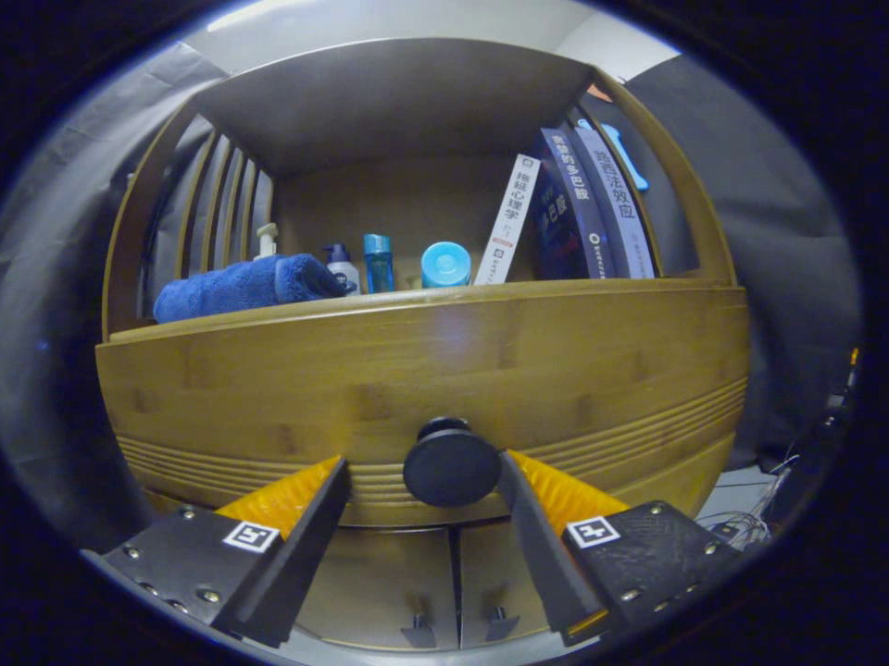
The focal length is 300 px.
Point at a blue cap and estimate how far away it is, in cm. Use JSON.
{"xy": [445, 265], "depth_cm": 17.5}
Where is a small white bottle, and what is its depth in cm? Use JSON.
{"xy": [339, 265], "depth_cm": 43.1}
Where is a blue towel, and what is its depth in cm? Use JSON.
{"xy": [273, 280], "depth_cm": 20.1}
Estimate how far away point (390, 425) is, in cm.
14.3
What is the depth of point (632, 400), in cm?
14.7
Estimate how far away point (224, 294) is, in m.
0.20
